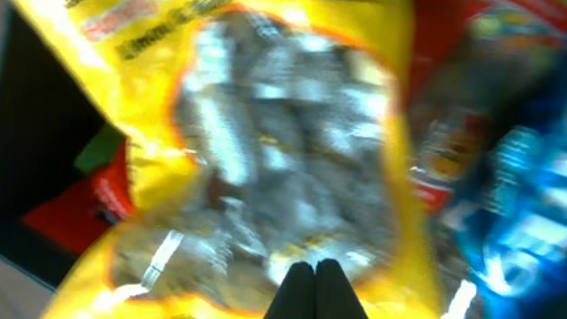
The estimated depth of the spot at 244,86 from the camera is eleven centimetres.
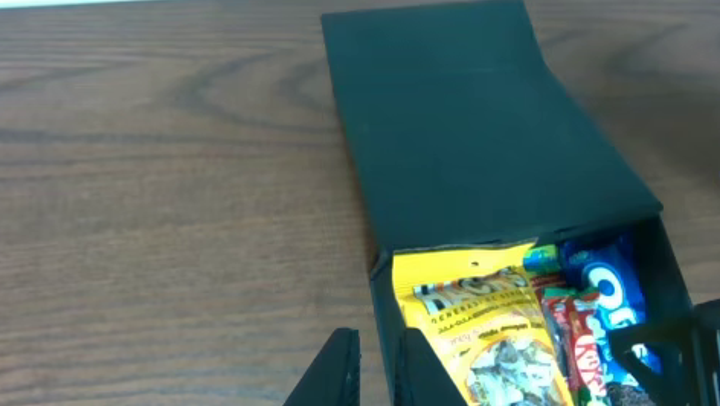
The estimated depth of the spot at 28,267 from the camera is thirty-seven centimetres.
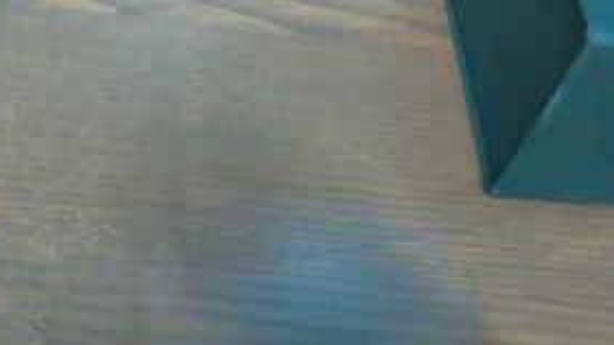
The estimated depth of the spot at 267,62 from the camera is thirty centimetres.
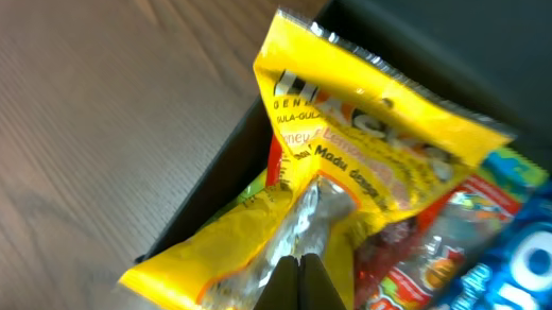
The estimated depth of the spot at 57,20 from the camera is thirty-two centimetres.
